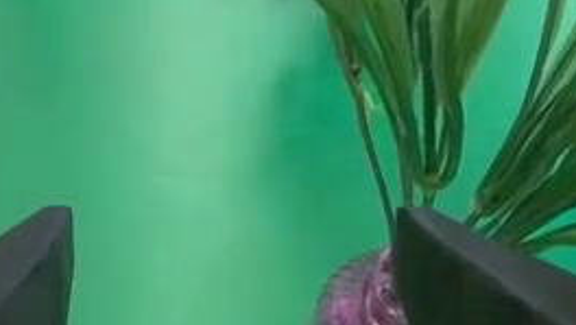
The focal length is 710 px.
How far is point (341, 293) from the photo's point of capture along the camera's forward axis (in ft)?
0.897

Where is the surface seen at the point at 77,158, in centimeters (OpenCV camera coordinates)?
(-12.5, -0.3, 40.8)

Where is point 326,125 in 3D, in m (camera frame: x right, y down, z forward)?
(0.021, -0.023, 0.430)

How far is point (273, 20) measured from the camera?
18.68 inches

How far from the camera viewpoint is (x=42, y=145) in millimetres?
411

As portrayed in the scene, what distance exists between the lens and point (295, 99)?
0.440 metres

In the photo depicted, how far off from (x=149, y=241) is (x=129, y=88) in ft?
0.355

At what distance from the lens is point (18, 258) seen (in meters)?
0.081

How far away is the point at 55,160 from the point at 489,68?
27.3 centimetres

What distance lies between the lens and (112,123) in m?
0.423

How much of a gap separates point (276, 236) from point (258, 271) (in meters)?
0.023

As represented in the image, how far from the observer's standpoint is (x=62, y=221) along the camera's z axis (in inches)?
3.68

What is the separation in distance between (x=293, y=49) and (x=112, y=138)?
13.1 centimetres

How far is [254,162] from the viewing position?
413 millimetres

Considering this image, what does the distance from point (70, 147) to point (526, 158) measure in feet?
0.976

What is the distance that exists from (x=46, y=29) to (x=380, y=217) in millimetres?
252

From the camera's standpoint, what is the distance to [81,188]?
0.397m

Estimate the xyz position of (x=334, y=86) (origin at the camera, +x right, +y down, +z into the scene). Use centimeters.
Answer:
(2.7, -4.8, 44.7)
